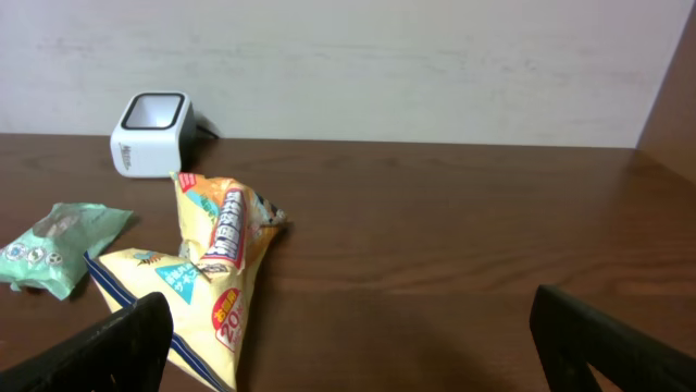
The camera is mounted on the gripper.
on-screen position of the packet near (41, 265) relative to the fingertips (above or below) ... above
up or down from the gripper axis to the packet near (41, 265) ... down
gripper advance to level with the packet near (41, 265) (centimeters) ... 16.4
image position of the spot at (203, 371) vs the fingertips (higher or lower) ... lower
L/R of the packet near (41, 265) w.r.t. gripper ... left
